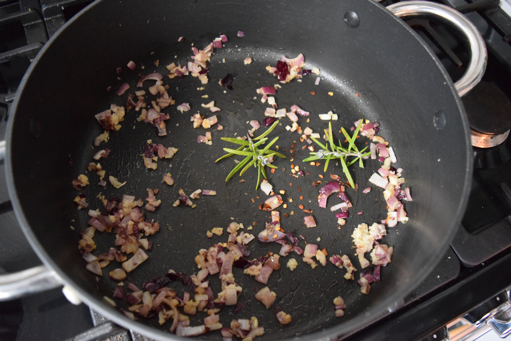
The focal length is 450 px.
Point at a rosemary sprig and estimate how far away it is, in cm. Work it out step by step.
Position in the image: (252, 154)
Opposite edges: (225, 178), (278, 139)
Size in the image = √((278 − 225)² + (178 − 139)²) = 66 px
True size ≈ 4.5 cm
Depth = focal length × true size / size in the image = 450 × 4.5 / 66 = 30.7 cm
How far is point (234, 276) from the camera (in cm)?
28.3
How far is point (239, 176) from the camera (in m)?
0.312
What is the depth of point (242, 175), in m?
0.312
